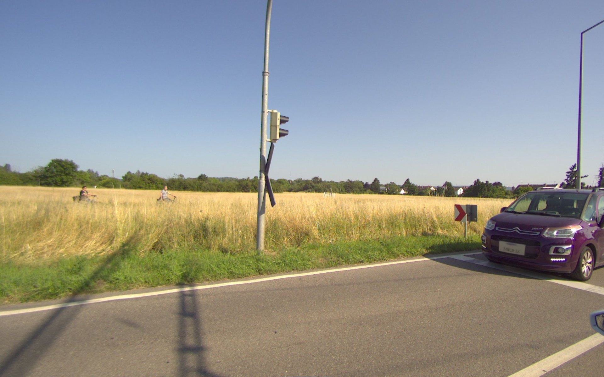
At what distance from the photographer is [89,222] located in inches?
278

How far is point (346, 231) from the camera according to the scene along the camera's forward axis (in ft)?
29.5

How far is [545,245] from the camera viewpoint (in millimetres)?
5564

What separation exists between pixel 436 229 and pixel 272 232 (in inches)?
182

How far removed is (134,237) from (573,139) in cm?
1692

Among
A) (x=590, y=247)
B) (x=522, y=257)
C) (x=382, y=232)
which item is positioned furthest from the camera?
(x=382, y=232)

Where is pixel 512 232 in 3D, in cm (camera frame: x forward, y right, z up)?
(645, 433, -82)

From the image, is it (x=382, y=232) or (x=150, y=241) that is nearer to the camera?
(x=150, y=241)

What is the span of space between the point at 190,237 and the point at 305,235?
8.95 ft

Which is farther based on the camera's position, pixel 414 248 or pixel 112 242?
pixel 414 248

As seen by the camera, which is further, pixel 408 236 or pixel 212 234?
pixel 408 236

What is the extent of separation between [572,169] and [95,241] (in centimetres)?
1732

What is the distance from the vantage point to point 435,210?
1107 cm

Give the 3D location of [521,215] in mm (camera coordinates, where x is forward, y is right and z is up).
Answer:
(6464, 4532, -491)

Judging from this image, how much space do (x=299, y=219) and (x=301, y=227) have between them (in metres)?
0.22

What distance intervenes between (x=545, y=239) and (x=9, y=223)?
31.4ft

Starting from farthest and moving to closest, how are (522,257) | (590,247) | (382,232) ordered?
1. (382,232)
2. (522,257)
3. (590,247)

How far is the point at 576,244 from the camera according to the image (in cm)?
574

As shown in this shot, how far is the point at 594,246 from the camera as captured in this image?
19.2 feet

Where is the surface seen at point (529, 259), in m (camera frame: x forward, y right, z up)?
(6.61, 4.80, -1.41)

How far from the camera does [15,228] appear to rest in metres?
5.43

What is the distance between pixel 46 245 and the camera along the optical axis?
5624 mm

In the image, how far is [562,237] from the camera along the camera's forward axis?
5.79 metres
